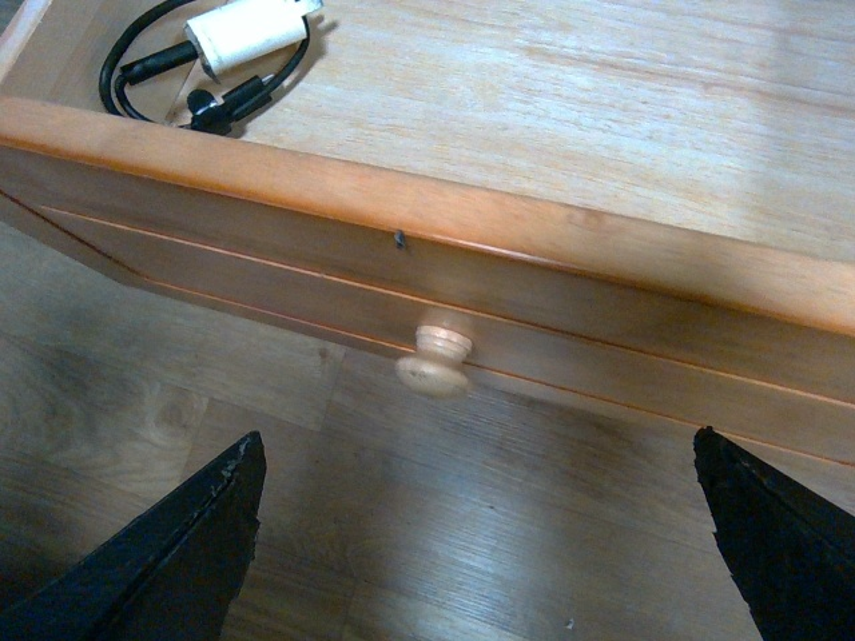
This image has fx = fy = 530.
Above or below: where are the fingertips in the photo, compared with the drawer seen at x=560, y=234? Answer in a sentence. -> The fingertips appear below the drawer seen at x=560, y=234 in the photo.
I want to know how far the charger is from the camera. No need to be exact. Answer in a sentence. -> The distance between the lens and the charger is 23 cm.
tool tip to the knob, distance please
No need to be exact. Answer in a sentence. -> Measured from the fingertips, the knob is 6 cm away.
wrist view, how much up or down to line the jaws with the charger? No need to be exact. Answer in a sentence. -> In end-effector coordinates, the vertical delta from the gripper's pointing axis to the charger is 6 cm up.
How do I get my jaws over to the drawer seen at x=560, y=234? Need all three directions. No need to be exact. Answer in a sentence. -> Along the gripper's own axes, the drawer is offset from the fingertips by 2 cm to the right, 4 cm up and 2 cm forward.
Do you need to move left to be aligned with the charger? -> yes
